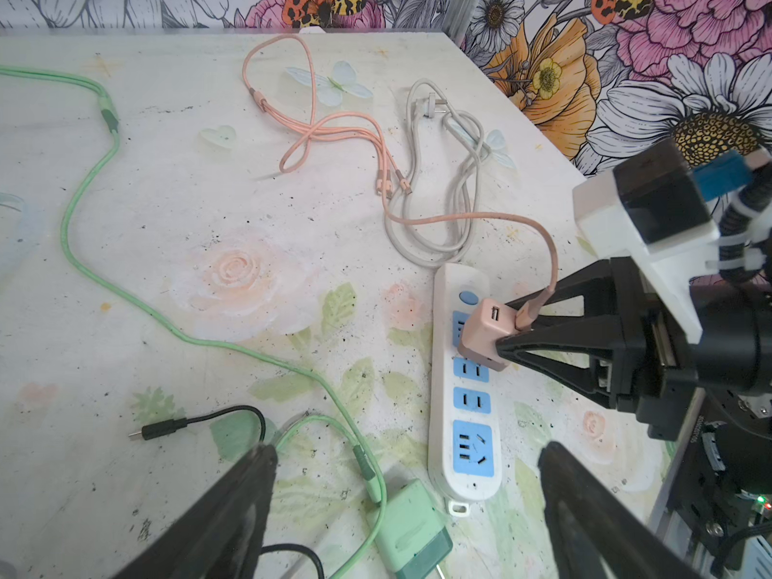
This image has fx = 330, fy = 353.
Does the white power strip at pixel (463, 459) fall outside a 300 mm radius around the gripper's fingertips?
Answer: No
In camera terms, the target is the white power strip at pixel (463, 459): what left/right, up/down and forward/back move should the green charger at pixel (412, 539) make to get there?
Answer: 39 mm to the right / 31 mm up / 33 mm forward
